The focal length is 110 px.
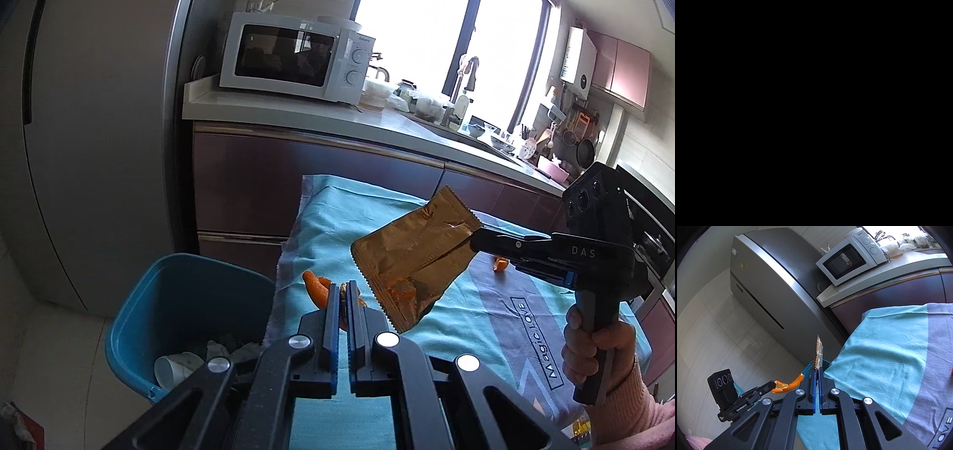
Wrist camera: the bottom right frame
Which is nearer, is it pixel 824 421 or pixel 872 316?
pixel 824 421

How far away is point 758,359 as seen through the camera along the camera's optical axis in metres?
1.236

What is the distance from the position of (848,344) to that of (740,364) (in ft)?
4.360

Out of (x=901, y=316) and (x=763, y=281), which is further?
(x=763, y=281)

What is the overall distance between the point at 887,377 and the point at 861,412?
0.134 m

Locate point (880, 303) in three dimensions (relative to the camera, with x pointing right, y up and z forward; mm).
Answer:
(326, 215, 432)

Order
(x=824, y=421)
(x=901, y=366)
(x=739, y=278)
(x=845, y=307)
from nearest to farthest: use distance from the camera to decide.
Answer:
(x=901, y=366) → (x=824, y=421) → (x=845, y=307) → (x=739, y=278)

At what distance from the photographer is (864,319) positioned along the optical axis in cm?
31.9

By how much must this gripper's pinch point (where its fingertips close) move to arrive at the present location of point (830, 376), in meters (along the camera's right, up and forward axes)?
(0.036, -0.041, 0.128)

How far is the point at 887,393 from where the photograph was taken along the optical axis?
0.440ft

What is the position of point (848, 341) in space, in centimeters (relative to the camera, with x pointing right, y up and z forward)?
(9.8, 1.1, 30.3)

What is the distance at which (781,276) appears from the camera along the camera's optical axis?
514 millimetres

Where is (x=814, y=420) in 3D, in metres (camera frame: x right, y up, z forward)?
(-0.004, -0.165, 0.191)

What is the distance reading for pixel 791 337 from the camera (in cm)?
107.7

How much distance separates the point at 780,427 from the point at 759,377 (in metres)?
1.428

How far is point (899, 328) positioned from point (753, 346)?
1.434 m

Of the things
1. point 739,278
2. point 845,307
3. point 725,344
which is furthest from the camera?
point 725,344

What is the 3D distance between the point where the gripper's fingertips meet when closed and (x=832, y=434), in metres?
0.130

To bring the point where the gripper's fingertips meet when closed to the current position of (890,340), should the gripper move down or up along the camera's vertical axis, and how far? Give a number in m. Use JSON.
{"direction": "up", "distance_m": 0.049}

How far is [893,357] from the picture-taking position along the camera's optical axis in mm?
168

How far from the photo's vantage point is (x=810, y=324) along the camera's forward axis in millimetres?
737

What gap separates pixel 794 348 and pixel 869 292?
3.413 feet

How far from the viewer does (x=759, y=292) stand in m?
0.719

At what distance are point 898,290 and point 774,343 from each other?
1.436m

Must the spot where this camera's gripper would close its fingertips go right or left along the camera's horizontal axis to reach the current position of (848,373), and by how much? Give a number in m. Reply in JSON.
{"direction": "right", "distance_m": 0.073}

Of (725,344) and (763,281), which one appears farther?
(725,344)

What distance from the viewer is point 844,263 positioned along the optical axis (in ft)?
1.730
